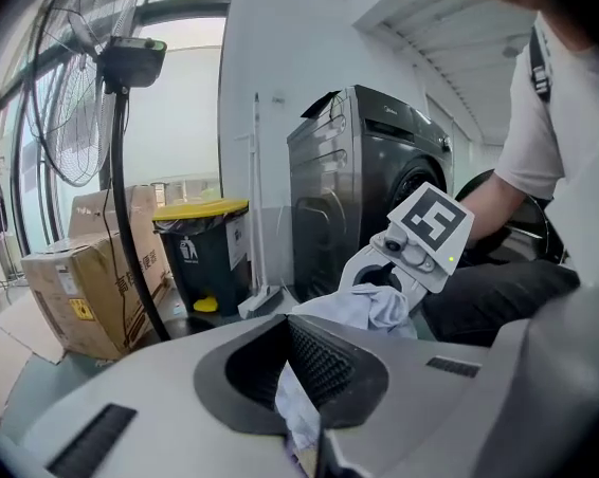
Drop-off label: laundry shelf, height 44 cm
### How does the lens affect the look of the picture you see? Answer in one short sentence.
The wide-angle lens bends straight lines and darkens the corners.

### What depth does the camera see point (x=379, y=149) at? Give it in cm. Leave out the unit.
33.6

### The washing machine @ (x=377, y=166) to point (x=376, y=179), how far? Give it in cm. Leave out the unit.
3.1

### How much distance separates the camera from point (x=212, y=121)? Give it in cm. Leave out the unit.
92.2

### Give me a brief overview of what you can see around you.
A dark grey front-loading washing machine stands by a wall, with a person in a white top beside it and a gripper with a black-and-white marker holding pale cloth in front of it. To the left are a dark bin with a yellow rim, a broom and dustpan, a cardboard box and a standing fan.

### Estimate depth: the washing machine @ (x=377, y=166). Give it in cm. Leave out the unit.
34.7

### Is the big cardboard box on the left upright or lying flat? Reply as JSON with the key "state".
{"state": "upright"}

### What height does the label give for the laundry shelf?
44 cm

